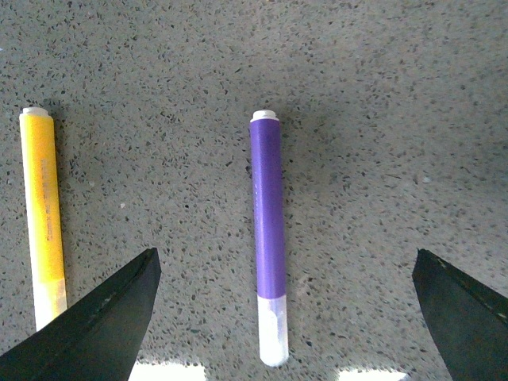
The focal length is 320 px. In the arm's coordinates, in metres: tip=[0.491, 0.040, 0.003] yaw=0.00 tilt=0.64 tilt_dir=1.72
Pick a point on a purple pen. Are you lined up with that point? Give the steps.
Purple pen: at (265, 127)
Spot straight below the gripper: (282, 249)
Offset right in the image ≈ -0.009 m
Offset up in the image ≈ 0.062 m
Image right, in the arm's axes = (cos(yaw), sin(yaw)) = (cos(0.00), sin(0.00)) = (1.000, 0.000)
Image up, in the arm's axes = (-sin(yaw), cos(yaw)) = (0.000, 1.000)
Move = offset right · image right + offset up · image up = -0.009 · (1.000, 0.000) + 0.062 · (0.000, 1.000) = (-0.009, 0.062) m
Goal = tip + move = (0.491, 0.040) + (-0.009, 0.062) = (0.482, 0.102) m
Length of the move = √((-0.009)² + 0.062²) = 0.063 m
Lined up (within 0.02 m)? 0.063 ≥ 0.02, so no
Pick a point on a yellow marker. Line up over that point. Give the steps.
Yellow marker: at (37, 130)
Spot straight below the gripper: (282, 249)
Offset right in the image ≈ -0.132 m
Offset up in the image ≈ 0.061 m
Image right, in the arm's axes = (cos(yaw), sin(yaw)) = (cos(0.00), sin(0.00)) = (1.000, 0.000)
Image up, in the arm's axes = (-sin(yaw), cos(yaw)) = (0.000, 1.000)
Move = offset right · image right + offset up · image up = -0.132 · (1.000, 0.000) + 0.061 · (0.000, 1.000) = (-0.132, 0.061) m
Goal = tip + move = (0.491, 0.040) + (-0.132, 0.061) = (0.359, 0.101) m
Length of the move = √((-0.132)² + 0.061²) = 0.145 m
Lined up to begin with (within 0.02 m)? 0.145 ≥ 0.02, so no
